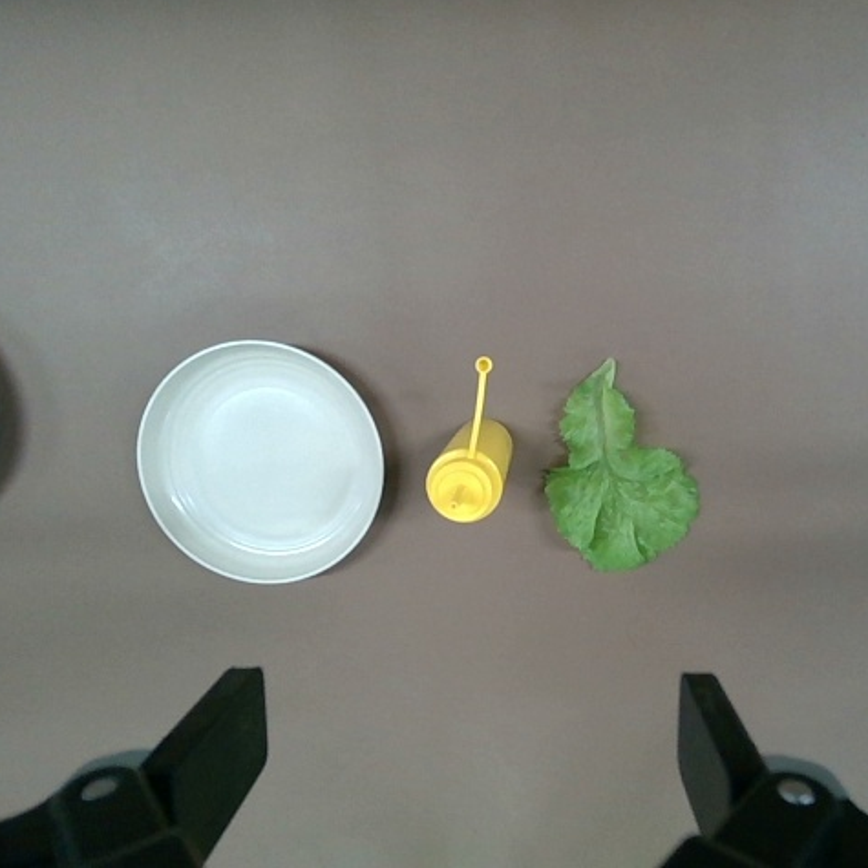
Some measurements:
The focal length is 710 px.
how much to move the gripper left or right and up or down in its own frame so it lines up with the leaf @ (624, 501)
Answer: 0.094 metres to the right, 0.044 metres down
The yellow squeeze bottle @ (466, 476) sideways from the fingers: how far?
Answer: 0.022 metres to the left
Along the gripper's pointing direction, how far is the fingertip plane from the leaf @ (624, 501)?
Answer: 0.407 metres
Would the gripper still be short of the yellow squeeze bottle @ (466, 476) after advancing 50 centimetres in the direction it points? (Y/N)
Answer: N
